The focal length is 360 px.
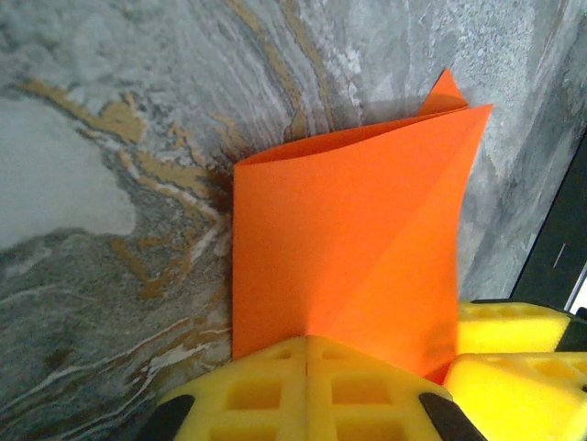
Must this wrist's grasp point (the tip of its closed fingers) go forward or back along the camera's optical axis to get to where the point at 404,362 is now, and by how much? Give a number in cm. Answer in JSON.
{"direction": "forward", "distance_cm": 3.7}

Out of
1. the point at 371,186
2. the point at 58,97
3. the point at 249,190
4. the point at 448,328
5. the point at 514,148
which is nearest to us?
the point at 58,97

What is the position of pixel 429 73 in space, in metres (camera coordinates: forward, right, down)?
(0.093, 0.034, -0.038)

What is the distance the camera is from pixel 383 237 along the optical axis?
9.7 centimetres

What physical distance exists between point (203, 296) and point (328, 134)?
38mm

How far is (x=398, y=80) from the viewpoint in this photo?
0.08 m

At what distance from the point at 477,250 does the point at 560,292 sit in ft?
0.60

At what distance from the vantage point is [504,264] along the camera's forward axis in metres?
0.26

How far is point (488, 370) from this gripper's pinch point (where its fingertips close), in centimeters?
6.6

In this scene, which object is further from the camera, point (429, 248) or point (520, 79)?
point (520, 79)

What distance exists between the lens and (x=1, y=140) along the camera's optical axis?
0.120ft

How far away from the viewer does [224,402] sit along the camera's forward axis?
0.06 m

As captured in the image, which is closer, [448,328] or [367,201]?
[367,201]

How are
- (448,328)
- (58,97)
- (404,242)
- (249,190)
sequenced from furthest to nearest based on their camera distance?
(448,328)
(404,242)
(249,190)
(58,97)

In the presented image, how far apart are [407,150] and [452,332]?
0.298ft

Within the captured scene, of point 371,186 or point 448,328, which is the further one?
point 448,328

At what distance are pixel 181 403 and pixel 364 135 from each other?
6.2 cm

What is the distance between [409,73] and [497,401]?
10.3 centimetres

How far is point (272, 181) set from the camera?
63 mm

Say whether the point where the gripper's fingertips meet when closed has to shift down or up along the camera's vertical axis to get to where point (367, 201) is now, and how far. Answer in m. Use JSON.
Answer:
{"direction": "up", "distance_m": 0.040}

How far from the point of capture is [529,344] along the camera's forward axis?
152 millimetres

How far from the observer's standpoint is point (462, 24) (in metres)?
0.10

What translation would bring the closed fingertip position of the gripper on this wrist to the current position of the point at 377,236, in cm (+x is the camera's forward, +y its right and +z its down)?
(0.2, 2.0, -3.1)

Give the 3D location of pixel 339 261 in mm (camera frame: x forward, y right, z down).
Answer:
(87, 10, 10)

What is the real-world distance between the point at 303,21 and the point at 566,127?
0.27m

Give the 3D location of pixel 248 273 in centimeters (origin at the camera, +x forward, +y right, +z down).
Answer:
(6.8, -0.9, 1.0)

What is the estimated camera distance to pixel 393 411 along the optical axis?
0.06 metres
